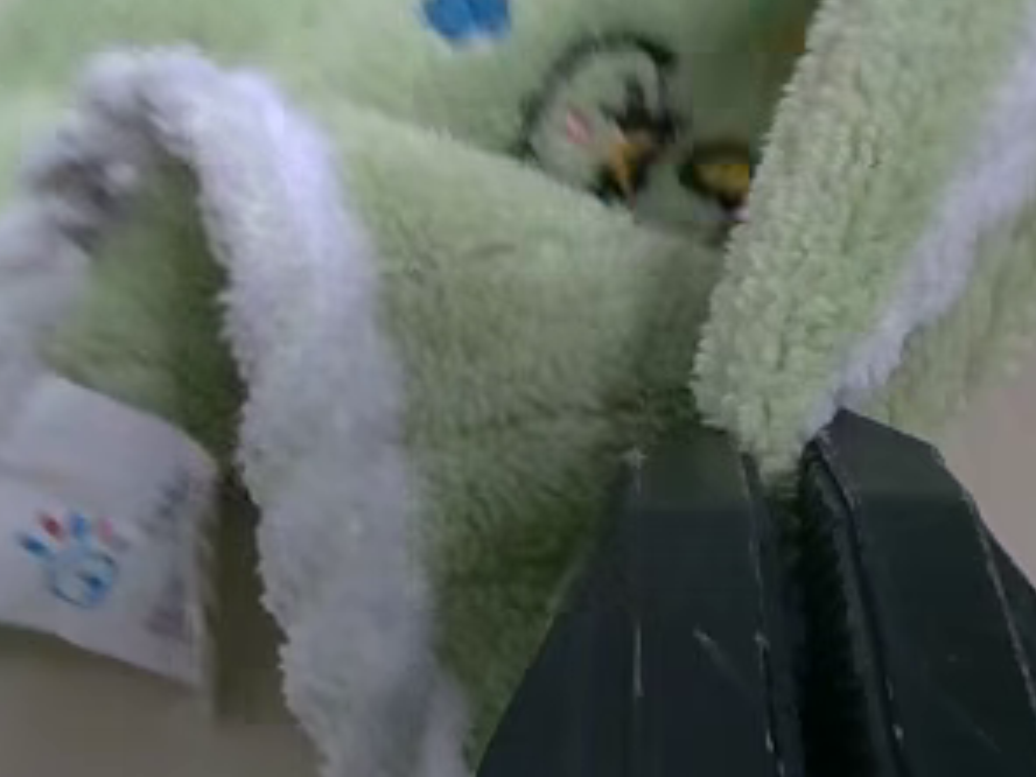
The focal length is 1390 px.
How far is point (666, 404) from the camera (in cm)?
9.9
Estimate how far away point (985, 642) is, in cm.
6.8
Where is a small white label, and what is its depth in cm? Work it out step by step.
Location: (82, 540)
Edge pixels: (59, 634), (150, 418)
Size in pixels = sqrt((150 - 59)^2 + (634 - 418)^2) = 234 px
True size ≈ 2.3 cm
Distance from the camera = focal length * true size / size in pixels = 1390 * 2.3 / 234 = 13.7 cm
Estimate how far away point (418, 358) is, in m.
0.10
